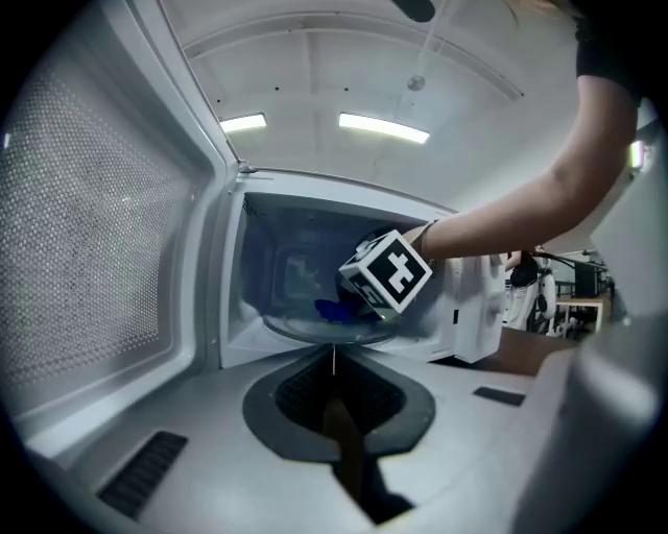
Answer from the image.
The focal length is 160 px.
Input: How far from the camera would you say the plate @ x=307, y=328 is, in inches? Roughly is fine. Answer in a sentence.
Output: The distance from the camera to the plate @ x=307, y=328 is 10in.
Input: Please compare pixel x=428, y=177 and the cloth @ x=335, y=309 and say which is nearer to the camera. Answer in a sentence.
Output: When pixel x=428, y=177 and the cloth @ x=335, y=309 are compared by distance to the camera, the closer is the cloth @ x=335, y=309.
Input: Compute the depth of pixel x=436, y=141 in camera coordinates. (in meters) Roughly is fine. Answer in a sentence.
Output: The distance from the camera to pixel x=436, y=141 is 2.34m.
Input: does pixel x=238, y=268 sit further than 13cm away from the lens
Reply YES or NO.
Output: YES
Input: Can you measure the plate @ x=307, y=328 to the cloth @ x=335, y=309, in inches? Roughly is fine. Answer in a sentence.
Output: The straight-line distance between the plate @ x=307, y=328 and the cloth @ x=335, y=309 is 3in.
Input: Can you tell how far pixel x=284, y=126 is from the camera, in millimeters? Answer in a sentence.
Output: Pixel x=284, y=126 appears at a camera distance of 2468mm.
